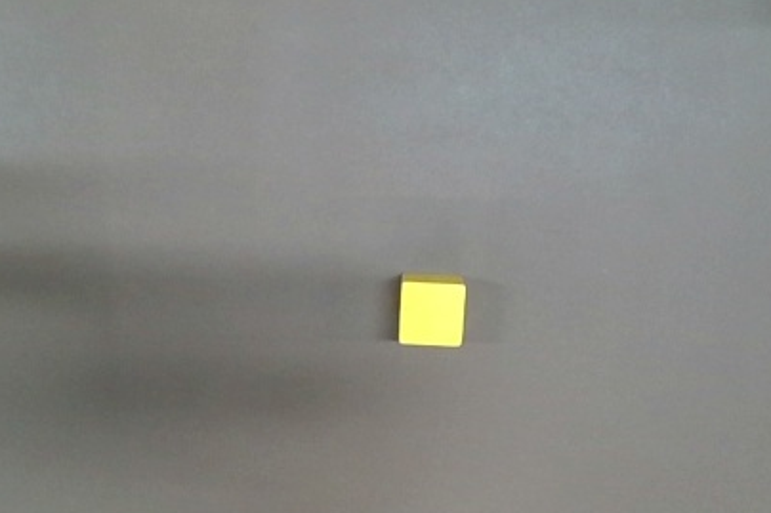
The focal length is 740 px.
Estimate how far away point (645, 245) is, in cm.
60.0
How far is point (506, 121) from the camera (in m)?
0.584
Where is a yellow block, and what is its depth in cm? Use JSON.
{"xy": [432, 300], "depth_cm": 56.7}
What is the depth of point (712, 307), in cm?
60.8
